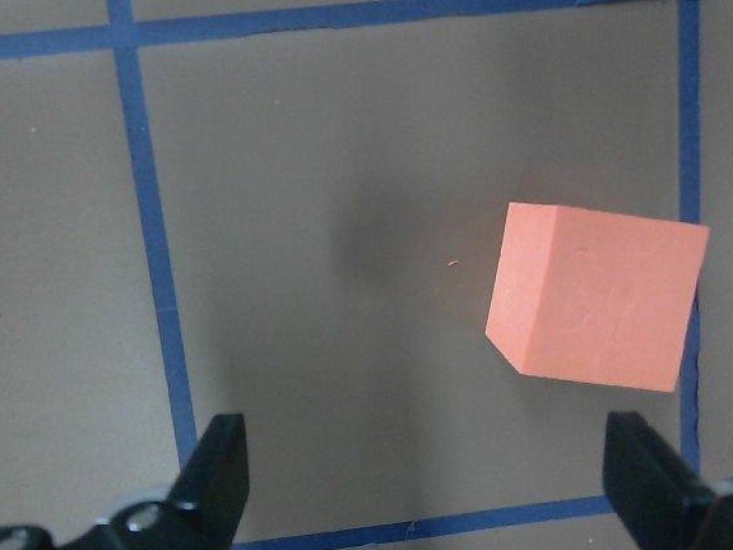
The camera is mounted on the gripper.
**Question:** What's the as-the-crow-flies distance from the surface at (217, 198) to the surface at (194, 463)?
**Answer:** 16.2 cm.

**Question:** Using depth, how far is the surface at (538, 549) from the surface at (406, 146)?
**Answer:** 20.6 cm.

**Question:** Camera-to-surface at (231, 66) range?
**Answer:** 25.5 cm.

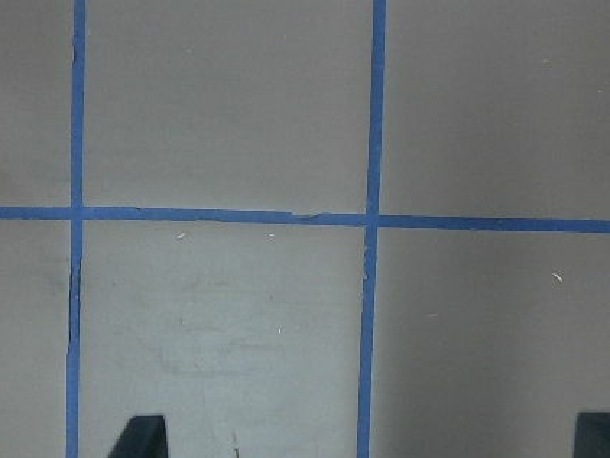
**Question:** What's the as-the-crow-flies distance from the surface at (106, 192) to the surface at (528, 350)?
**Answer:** 36.0 cm.

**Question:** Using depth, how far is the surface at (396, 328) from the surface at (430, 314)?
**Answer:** 2.9 cm.

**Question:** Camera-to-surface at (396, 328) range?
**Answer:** 53.4 cm.

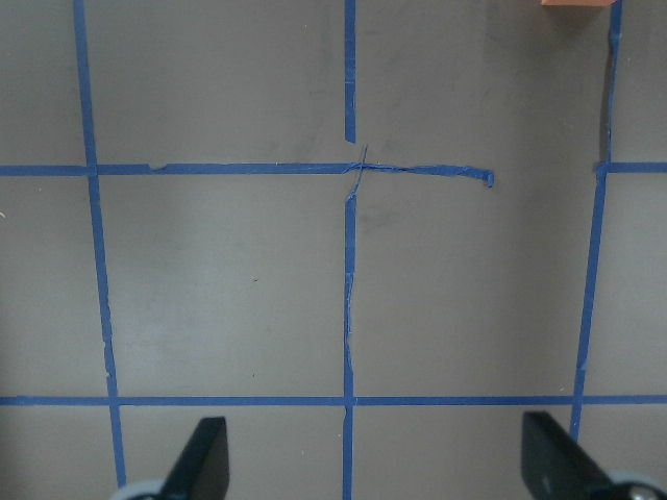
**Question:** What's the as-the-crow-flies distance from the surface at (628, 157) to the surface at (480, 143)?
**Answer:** 14.1 cm.

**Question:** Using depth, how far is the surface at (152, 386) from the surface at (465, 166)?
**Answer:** 38.5 cm.

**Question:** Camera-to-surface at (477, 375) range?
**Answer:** 49.9 cm.

